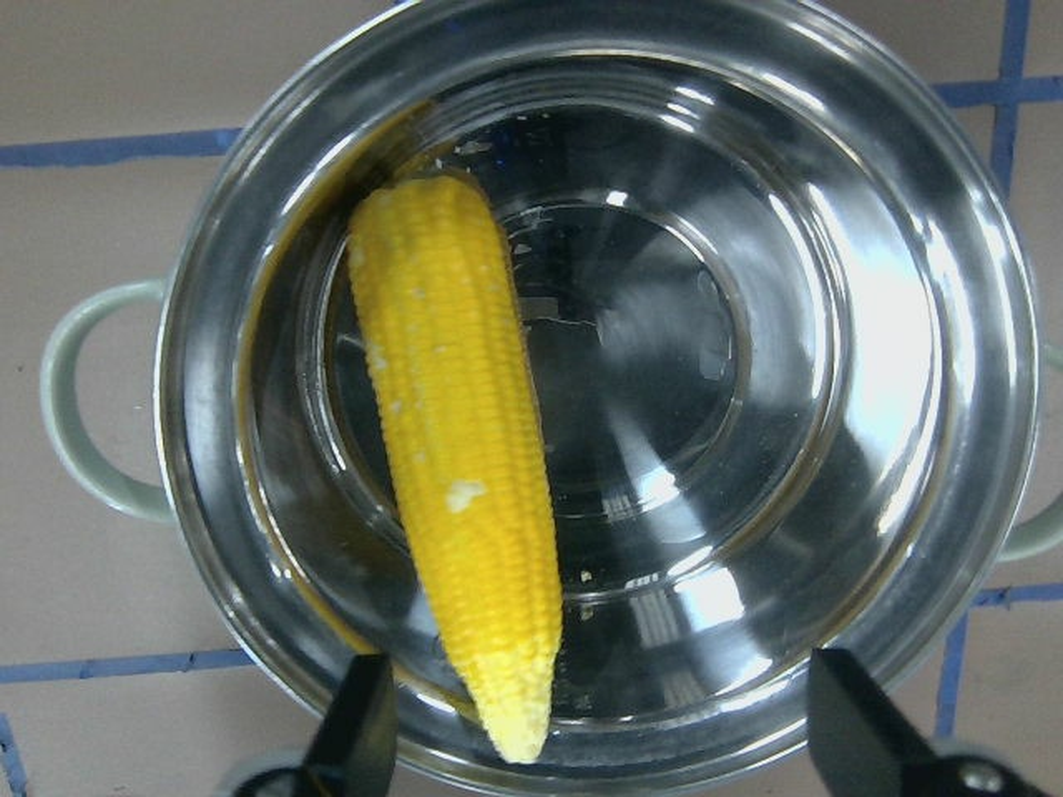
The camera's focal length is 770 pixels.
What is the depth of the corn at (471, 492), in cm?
21.8
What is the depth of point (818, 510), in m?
0.280
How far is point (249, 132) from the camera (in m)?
0.182
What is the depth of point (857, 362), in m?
0.273
